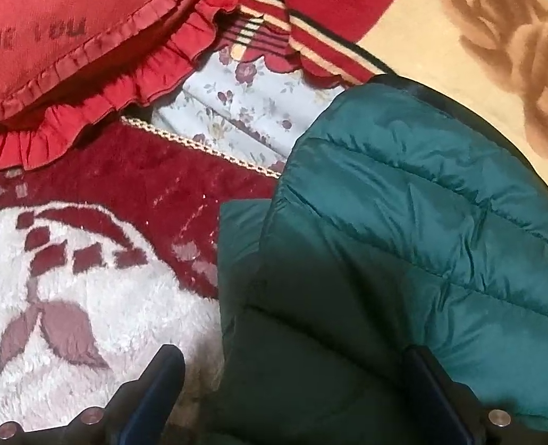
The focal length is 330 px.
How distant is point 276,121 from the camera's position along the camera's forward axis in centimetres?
26.8

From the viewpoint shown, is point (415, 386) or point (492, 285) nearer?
point (415, 386)

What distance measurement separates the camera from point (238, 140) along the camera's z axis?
0.28 metres

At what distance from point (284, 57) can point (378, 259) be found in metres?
0.20

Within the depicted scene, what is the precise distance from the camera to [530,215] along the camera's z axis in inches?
4.89

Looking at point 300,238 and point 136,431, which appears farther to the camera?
point 300,238

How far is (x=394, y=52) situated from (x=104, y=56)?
0.23m

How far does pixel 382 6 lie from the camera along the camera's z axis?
219 mm

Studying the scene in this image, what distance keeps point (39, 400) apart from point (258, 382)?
119mm

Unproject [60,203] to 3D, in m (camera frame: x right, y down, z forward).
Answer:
(-0.169, -0.021, 0.221)

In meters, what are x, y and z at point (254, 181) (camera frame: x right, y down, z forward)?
(-0.016, -0.033, 0.267)

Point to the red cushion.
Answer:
(47, 18)

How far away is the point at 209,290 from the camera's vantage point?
0.589ft

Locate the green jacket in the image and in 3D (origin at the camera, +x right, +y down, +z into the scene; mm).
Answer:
(430, 262), at (63, 15, 121)

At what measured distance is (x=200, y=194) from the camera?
0.821ft

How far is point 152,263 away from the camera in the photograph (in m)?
0.19

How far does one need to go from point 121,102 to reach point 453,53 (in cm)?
28.3

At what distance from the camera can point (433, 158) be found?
0.13 metres
